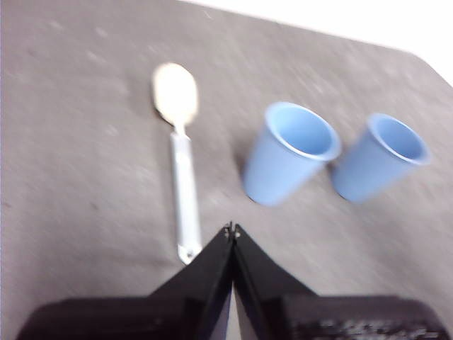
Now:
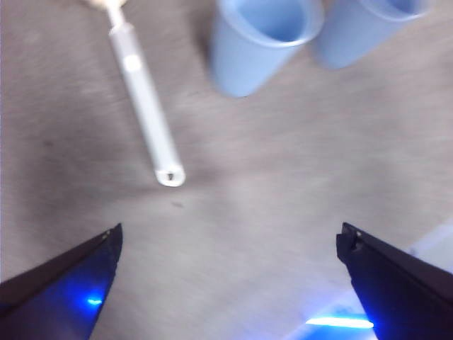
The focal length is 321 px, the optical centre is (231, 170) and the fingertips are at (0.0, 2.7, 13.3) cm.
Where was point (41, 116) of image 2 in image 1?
[97, 185]
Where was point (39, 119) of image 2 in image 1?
[95, 187]
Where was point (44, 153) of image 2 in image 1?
[89, 213]
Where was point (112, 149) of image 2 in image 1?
[145, 222]
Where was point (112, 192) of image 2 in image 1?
[135, 258]
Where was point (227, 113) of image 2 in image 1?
[251, 215]
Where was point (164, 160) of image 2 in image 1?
[188, 239]
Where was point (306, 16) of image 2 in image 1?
[331, 140]
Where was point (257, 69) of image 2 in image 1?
[285, 177]
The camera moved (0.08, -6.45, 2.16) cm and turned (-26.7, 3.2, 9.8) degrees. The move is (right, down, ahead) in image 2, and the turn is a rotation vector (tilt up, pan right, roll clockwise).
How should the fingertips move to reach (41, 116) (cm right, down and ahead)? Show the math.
Same point in image 1: (97, 185)
Lens distortion: small
Without the rotation = (97, 185) rotated by (26.7, -3.2, -9.8) degrees = (55, 54)
Shift in y = 54 - 116 = -62 px
Pixels from centre = 54 - 170 = -116 px
Depth = (focal length * move down - pixels from centre * move ahead) / shift = (321 * (-6.45) - (-116) * 2.16) / (-62) = (-2070.45 - (-250.56)) / (-62) = -1819.89 / (-62) = 29.4 cm
Right of the camera = (x - centre x) * depth / focal length = (41 - 231) * 29.4 / 321 = -17.4 cm
Down from the camera = (y - centre y) * depth / focal length = (116 - 170) * 29.4 / 321 = -4.9 cm
Offset = (right, down, depth) - fingertips = (-17.4, -4.9, 29.4) - (0.0, 2.7, 13.3) = (-17.4, -7.6, 16.1) cm
Between the fingers? no
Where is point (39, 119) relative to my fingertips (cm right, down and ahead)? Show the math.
Same point in image 1: (95, 187)
Lens distortion: small
Without the rotation = (95, 187) rotated by (26.7, -3.2, -9.8) degrees = (54, 57)
Shift in y = 57 - 119 = -62 px
Pixels from centre = 57 - 170 = -113 px
Depth = (focal length * move down - pixels from centre * move ahead) / shift = (321 * (-6.45) - (-113) * 2.16) / (-62) = (-2070.45 - (-244.08)) / (-62) = -1826.37 / (-62) = 29.5 cm
Right of the camera = (x - centre x) * depth / focal length = (39 - 231) * 29.5 / 321 = -17.6 cm
Down from the camera = (y - centre y) * depth / focal length = (119 - 170) * 29.5 / 321 = -4.7 cm
Offset = (right, down, depth) - fingertips = (-17.6, -4.7, 29.5) - (0.0, 2.7, 13.3) = (-17.6, -7.4, 16.2) cm
Between the fingers? no
